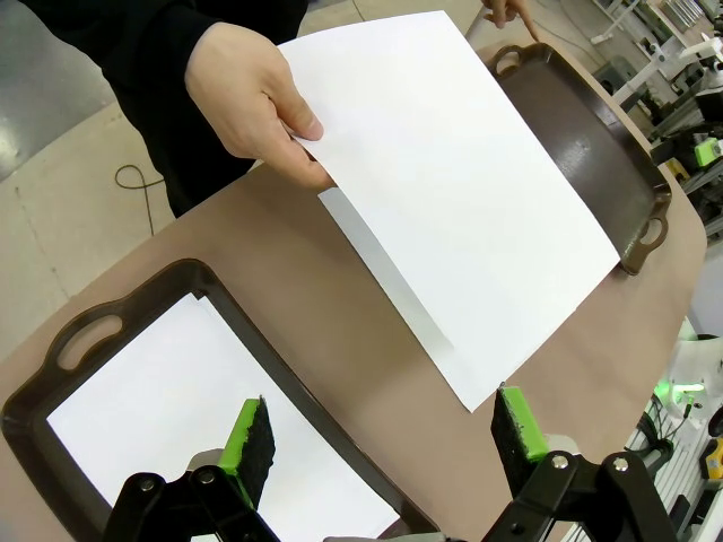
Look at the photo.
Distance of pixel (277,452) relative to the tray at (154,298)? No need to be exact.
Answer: Straight line: 7 inches.
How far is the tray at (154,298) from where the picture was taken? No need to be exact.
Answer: It's about 14 inches away.
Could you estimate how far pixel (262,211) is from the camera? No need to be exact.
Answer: Estimated at 17 inches.
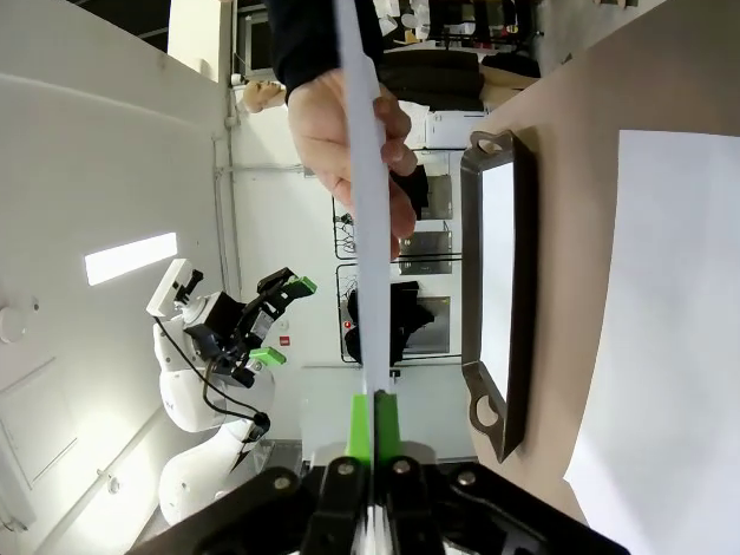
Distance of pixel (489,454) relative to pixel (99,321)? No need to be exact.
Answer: Straight line: 94 inches.
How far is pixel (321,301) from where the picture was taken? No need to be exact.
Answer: It's about 185 inches away.
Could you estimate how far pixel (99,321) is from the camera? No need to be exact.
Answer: Estimated at 87 inches.
